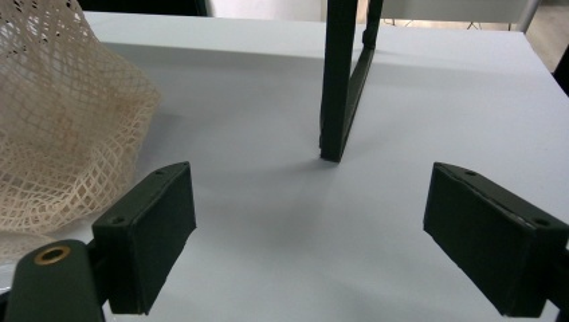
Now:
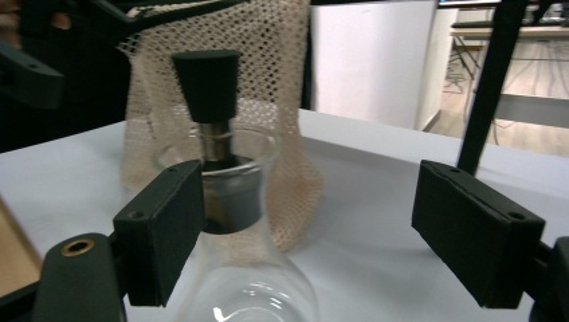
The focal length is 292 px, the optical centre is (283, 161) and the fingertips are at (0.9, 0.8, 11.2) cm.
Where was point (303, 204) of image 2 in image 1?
[126, 131]
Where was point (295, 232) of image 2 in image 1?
[114, 177]
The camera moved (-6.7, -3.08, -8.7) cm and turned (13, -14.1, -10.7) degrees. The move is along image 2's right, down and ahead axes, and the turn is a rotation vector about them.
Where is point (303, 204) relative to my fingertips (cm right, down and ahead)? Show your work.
Same point in image 1: (126, 131)
Lens distortion: small
With the camera's turn undone = (126, 131) rotated by (-13, 14.1, 10.7) degrees = (211, 178)
Shift in x = 211 - 303 = -92 px
Pixels from centre = 211 - 283 = -72 px
Depth = (focal length * move right - pixels from centre * move ahead) / shift = (292 * (-6.7) - (-72) * (-8.7)) / (-92) = (-1956.4 - 626.4) / (-92) = -2582.8 / (-92) = 28.1 cm
Right of the camera = (x - centre x) * depth / focal length = (303 - 283) * 28.1 / 292 = 1.9 cm
Down from the camera = (y - centre y) * depth / focal length = (204 - 161) * 28.1 / 292 = 4.1 cm
From the fingertips = (right, down, depth) - fingertips = (1.9, 4.1, 28.1) - (0.9, 0.8, 11.2) = (1.0, 3.3, 16.9) cm
Between the fingers? no
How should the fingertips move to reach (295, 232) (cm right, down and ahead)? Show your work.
Same point in image 1: (114, 177)
Lens distortion: small
With the camera's turn undone = (114, 177) rotated by (-13, 14.1, 10.7) degrees = (190, 217)
Shift in x = 190 - 295 = -105 px
Pixels from centre = 190 - 283 = -93 px
Depth = (focal length * move right - pixels from centre * move ahead) / shift = (292 * (-6.7) - (-93) * (-8.7)) / (-105) = (-1956.4 - 809.1) / (-105) = -2765.5 / (-105) = 26.3 cm
Right of the camera = (x - centre x) * depth / focal length = (295 - 283) * 26.3 / 292 = 1.1 cm
Down from the camera = (y - centre y) * depth / focal length = (232 - 161) * 26.3 / 292 = 6.4 cm
From the fingertips = (right, down, depth) - fingertips = (1.1, 6.4, 26.3) - (0.9, 0.8, 11.2) = (0.2, 5.6, 15.1) cm
Between the fingers? no
